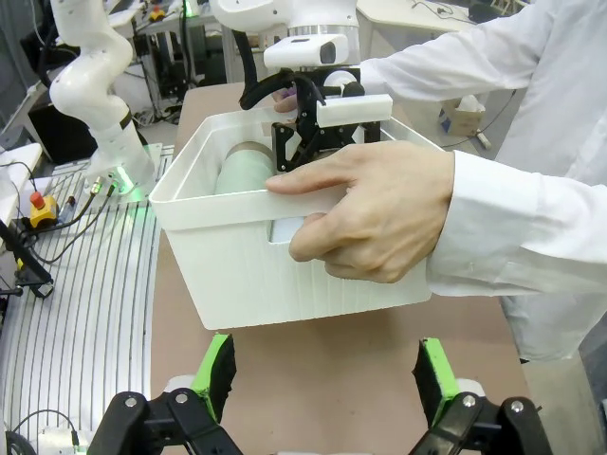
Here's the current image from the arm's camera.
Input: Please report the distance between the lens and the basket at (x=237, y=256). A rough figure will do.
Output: 293 millimetres
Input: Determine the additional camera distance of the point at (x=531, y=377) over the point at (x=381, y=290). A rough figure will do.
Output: 953 millimetres
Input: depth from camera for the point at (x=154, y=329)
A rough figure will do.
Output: 512 millimetres
